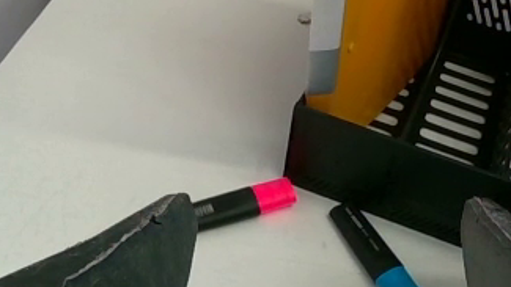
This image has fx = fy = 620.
To bring the tool in line with the pink marker at pixel (242, 206), nudge it left.
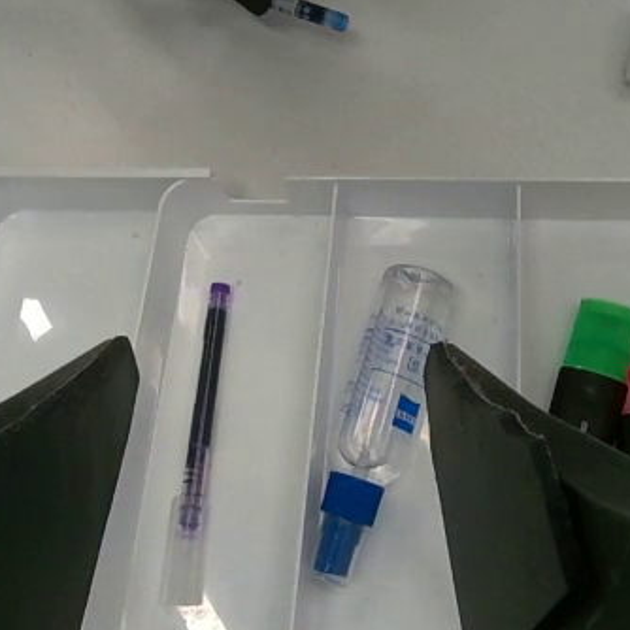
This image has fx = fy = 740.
To bring the tool in line with the white compartmented tray at pixel (83, 183), nudge it left.
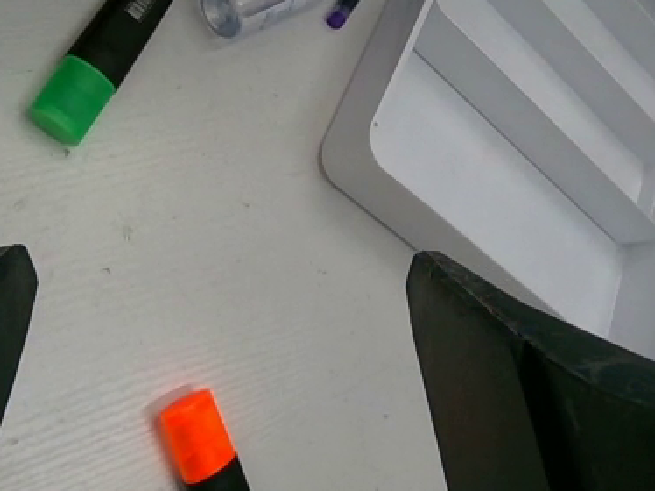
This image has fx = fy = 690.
To bring the tool in line with the green highlighter at pixel (104, 49), nudge it left.
